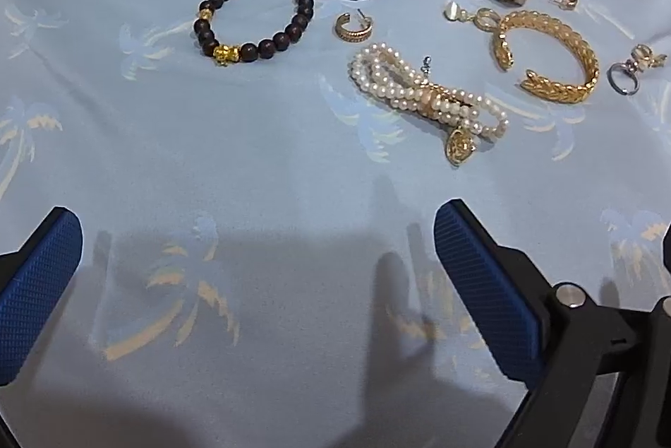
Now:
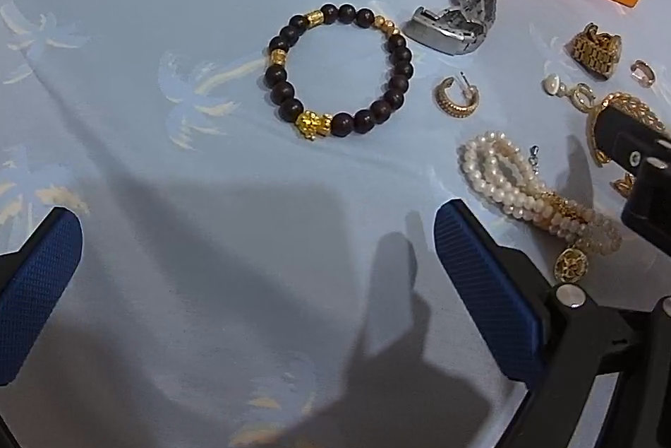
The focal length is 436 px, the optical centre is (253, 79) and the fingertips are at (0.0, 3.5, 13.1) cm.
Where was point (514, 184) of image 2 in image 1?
[397, 82]
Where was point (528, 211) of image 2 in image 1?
[410, 101]
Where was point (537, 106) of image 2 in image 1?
[438, 31]
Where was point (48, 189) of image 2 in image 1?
[35, 118]
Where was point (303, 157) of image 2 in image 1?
[217, 77]
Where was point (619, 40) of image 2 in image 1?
out of view
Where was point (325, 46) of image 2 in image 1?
[244, 4]
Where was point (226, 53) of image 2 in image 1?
[167, 18]
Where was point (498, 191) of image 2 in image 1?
[380, 88]
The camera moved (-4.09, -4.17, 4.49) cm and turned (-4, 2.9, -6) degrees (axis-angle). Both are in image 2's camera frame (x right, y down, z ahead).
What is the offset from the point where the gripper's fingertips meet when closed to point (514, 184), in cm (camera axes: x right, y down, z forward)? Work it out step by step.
Same point in image 1: (397, 82)
Lens distortion: too large to triangulate
Depth ≈ 13.0 cm
Right of the camera ≈ 9.1 cm
Down from the camera ≈ 3.7 cm
Offset = (right, down, depth) − fingertips = (9.1, 3.7, 13.0) − (0.0, 3.5, 13.1) = (9.1, 0.2, -0.1) cm
Is that point where the fingertips would close? no
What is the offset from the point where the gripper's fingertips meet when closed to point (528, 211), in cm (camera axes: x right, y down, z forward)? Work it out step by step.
Same point in image 1: (410, 101)
Lens distortion: too large to triangulate
Depth ≈ 12.3 cm
Right of the camera ≈ 9.4 cm
Down from the camera ≈ 4.5 cm
Offset = (right, down, depth) − fingertips = (9.4, 4.5, 12.3) − (0.0, 3.5, 13.1) = (9.4, 1.0, -0.8) cm
Is that point where the fingertips would close? no
